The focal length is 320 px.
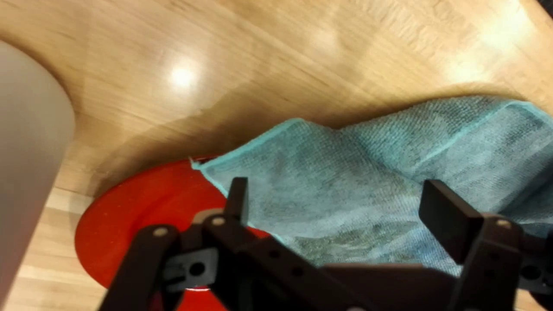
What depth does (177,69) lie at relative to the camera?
0.563ft

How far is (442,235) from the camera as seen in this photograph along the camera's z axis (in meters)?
0.140

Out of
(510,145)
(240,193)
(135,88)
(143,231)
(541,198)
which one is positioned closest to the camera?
(143,231)

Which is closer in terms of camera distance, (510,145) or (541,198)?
(510,145)

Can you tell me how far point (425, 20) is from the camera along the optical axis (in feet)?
0.541

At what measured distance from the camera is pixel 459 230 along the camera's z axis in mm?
127

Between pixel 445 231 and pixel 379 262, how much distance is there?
0.147 meters

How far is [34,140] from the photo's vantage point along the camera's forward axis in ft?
0.445

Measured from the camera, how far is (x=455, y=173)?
0.826 ft

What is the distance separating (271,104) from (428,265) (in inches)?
7.59

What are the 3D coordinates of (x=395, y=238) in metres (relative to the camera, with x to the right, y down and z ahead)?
(0.092, 0.064, 0.247)

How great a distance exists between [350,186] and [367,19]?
9.0 cm

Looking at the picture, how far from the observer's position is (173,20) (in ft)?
0.503

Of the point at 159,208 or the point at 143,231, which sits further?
the point at 159,208

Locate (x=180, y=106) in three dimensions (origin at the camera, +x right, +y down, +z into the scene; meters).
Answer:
(-0.057, -0.029, 0.189)

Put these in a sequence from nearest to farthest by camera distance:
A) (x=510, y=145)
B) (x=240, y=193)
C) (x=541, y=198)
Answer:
(x=240, y=193) → (x=510, y=145) → (x=541, y=198)

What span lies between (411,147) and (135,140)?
173 mm

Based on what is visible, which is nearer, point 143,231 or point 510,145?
point 143,231

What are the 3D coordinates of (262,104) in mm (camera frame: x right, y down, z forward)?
(-9, -32, 193)

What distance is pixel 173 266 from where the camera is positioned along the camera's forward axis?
0.105m

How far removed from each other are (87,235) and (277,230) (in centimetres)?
13.6

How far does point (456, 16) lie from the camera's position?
0.542 feet

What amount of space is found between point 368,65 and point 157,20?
114 mm
